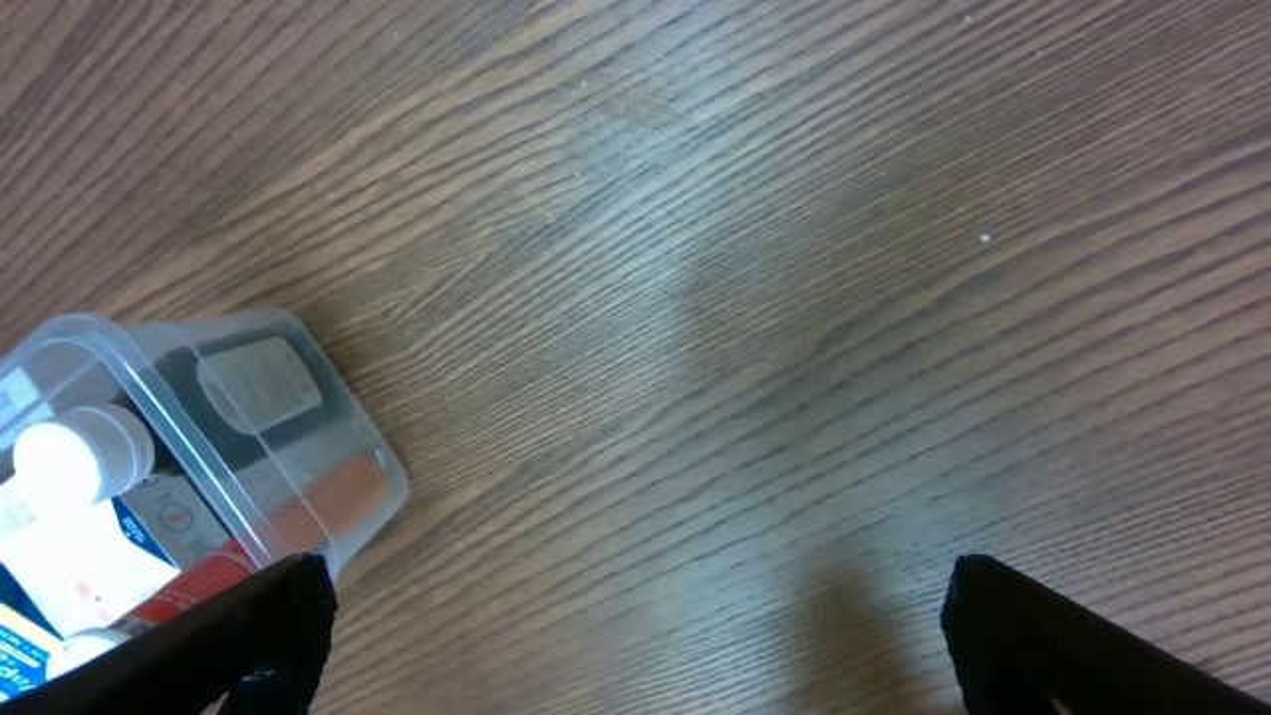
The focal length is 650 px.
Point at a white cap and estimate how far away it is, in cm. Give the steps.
Location: (82, 453)
Edge pixels: (67, 411), (96, 499)
Apparent size = √((96 − 67)² + (499 − 411)²) = 93 px
True size ≈ 2.9 cm
Distance = focal length × true size / apparent size = 650 × 2.9 / 93 = 20.3 cm
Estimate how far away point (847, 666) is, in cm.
29.4
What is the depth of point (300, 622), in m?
0.088
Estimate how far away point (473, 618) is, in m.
0.324
